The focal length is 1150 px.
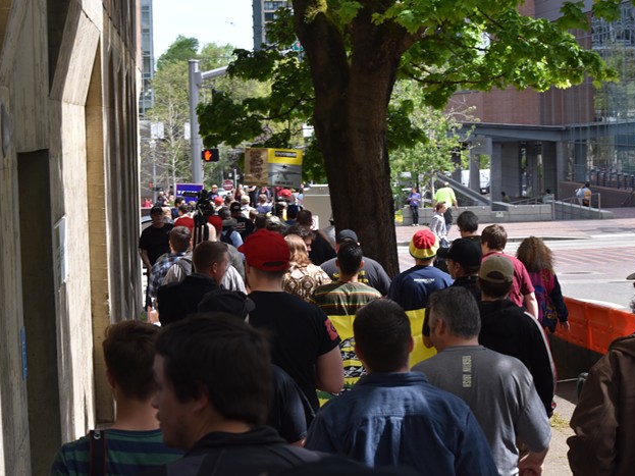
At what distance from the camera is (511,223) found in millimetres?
49064

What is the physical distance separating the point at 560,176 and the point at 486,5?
63.3m

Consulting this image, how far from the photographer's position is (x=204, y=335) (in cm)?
254

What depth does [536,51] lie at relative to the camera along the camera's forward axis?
45.7 ft

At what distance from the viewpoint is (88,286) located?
10.2 meters

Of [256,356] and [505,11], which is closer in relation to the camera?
[256,356]

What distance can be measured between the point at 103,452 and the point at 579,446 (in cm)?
201

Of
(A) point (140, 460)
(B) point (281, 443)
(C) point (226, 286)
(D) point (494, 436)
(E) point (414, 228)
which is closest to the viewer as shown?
(B) point (281, 443)

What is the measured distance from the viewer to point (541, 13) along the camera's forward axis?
245ft

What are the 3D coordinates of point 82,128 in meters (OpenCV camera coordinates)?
(-2.07, -0.96, 10.06)

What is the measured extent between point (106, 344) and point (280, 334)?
195 centimetres

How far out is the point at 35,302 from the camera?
709cm

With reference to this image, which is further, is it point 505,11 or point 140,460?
point 505,11

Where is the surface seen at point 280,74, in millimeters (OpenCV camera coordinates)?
(-641, -2847, 19994)

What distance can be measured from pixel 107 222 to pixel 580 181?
198 feet

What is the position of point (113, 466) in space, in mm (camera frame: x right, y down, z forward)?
(-626, 701, 3513)

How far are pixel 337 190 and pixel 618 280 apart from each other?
42.7 feet

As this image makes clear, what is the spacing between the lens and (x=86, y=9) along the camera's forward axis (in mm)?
9082

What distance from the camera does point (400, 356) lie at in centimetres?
424

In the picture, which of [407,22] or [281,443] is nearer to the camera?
[281,443]

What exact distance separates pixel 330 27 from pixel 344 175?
6.34 feet

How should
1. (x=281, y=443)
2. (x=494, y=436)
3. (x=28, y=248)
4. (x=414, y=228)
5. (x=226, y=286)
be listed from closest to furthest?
1. (x=281, y=443)
2. (x=494, y=436)
3. (x=28, y=248)
4. (x=226, y=286)
5. (x=414, y=228)

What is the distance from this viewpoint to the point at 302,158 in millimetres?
19264
